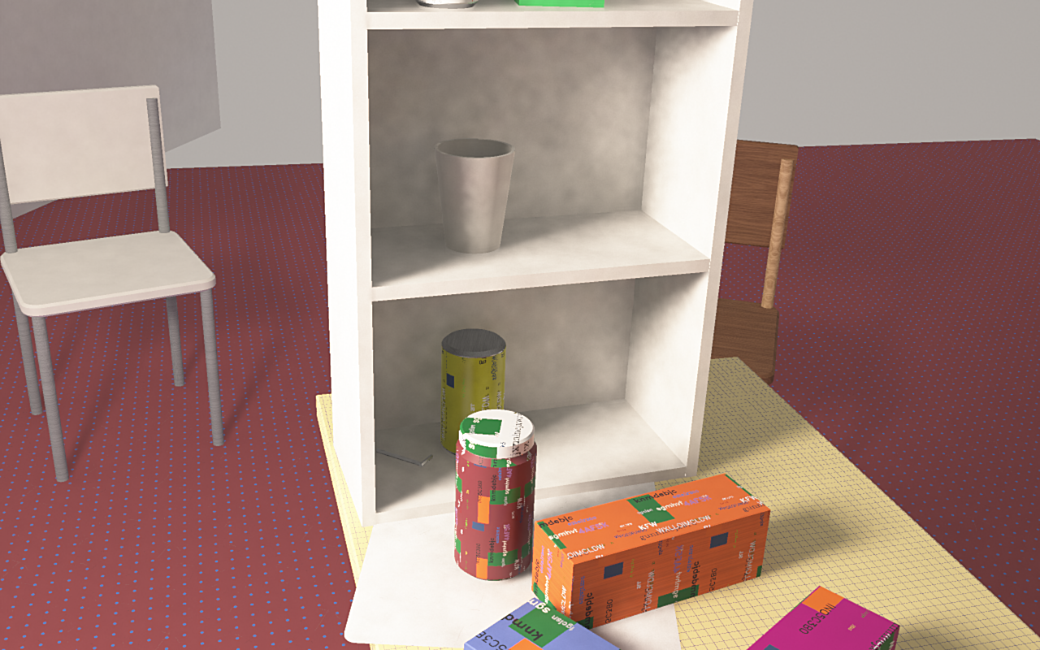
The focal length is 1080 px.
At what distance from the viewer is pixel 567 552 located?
2.868 ft

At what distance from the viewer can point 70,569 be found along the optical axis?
2287 mm

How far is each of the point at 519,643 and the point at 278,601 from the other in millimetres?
1500

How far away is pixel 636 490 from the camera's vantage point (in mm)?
1101

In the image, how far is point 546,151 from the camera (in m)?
1.106

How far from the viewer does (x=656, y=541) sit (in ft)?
2.935

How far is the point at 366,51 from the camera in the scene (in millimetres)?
851

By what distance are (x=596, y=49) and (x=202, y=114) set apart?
5.010m

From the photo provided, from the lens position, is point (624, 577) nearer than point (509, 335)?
Yes

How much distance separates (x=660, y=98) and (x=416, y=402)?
1.354 feet

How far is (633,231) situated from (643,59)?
0.177m

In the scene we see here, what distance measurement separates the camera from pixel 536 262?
3.293ft

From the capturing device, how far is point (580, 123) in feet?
3.630

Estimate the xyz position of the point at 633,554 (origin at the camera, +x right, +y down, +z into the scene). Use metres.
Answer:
(0.093, 0.189, 0.888)

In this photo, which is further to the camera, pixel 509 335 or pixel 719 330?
pixel 719 330

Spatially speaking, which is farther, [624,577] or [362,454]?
[362,454]

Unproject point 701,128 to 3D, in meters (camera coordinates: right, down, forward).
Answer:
(0.173, -0.187, 1.024)
